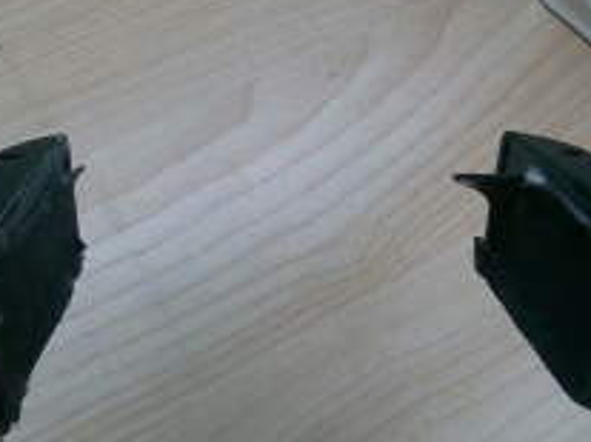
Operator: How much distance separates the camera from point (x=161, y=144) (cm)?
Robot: approx. 20.3 cm
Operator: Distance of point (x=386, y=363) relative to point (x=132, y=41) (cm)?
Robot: approx. 14.3 cm
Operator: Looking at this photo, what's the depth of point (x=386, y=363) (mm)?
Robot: approx. 178 mm
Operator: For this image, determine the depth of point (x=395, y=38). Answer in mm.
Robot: approx. 236 mm
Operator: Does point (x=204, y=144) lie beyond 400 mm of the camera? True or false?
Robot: false
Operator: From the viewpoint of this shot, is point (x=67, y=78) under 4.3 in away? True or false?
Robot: false
